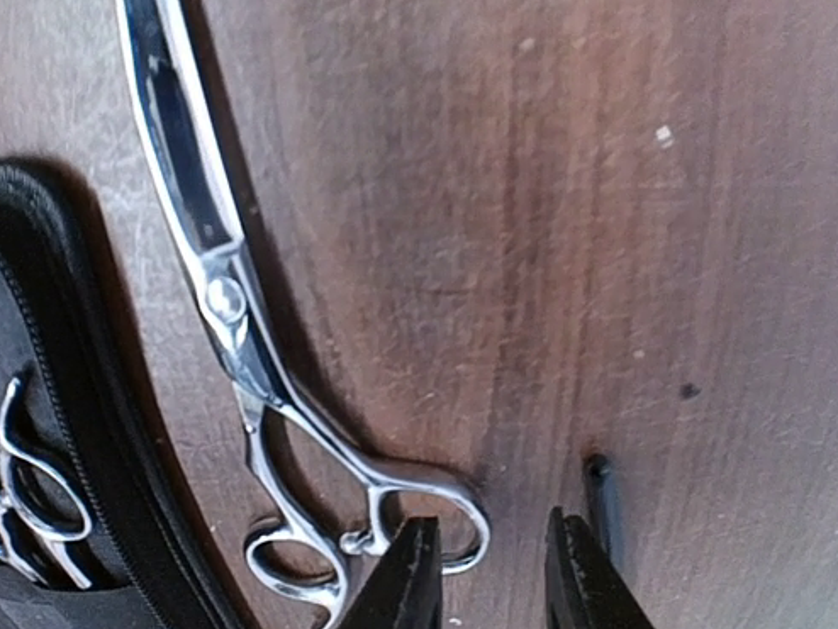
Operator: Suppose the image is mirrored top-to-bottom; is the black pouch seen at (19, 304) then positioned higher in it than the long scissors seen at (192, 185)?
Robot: yes
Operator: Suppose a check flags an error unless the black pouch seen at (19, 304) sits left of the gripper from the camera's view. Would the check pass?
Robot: yes
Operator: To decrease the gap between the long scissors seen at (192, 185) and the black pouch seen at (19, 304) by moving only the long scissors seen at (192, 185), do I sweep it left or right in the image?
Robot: left
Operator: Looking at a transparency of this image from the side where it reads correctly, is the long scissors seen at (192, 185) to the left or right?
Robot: left
